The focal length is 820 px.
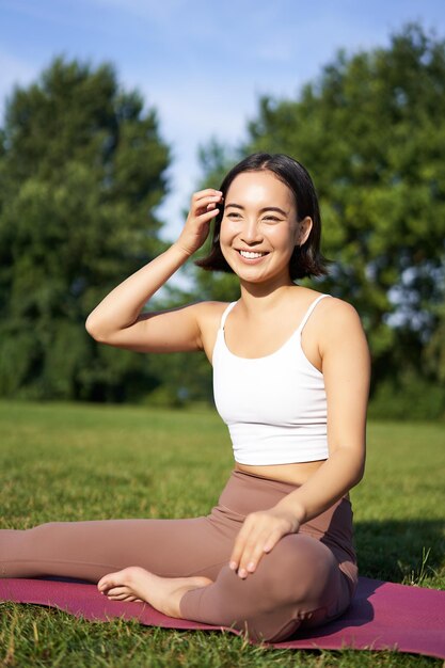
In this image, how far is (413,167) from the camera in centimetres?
2736

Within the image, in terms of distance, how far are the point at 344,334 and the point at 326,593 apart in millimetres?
811

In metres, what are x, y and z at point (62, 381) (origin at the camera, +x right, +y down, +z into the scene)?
(-5.62, 1.67, 28.80)

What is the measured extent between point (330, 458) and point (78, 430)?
11610mm

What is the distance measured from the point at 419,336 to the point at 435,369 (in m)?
2.05

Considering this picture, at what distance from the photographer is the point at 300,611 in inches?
93.5

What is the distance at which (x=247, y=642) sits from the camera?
240 cm

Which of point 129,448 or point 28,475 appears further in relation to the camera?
point 129,448

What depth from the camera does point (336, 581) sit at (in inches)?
95.9

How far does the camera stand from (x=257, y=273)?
116 inches

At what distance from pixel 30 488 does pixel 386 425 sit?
17.2 m

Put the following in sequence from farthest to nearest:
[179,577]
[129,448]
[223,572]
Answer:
1. [129,448]
2. [179,577]
3. [223,572]

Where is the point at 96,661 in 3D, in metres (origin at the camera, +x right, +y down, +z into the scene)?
(-0.35, 0.90, 2.26)

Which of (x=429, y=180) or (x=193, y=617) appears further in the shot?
(x=429, y=180)

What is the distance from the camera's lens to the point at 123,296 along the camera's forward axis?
10.3 ft

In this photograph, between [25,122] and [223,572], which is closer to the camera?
[223,572]

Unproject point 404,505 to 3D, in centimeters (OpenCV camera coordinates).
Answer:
(145, 136, 652)

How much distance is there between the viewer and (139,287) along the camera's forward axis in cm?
311

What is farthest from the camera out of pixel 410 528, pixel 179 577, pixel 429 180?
pixel 429 180

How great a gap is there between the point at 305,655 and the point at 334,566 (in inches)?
11.4

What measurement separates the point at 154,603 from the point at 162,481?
448 centimetres

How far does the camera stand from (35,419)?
15.8 m

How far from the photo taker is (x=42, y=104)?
4034 cm
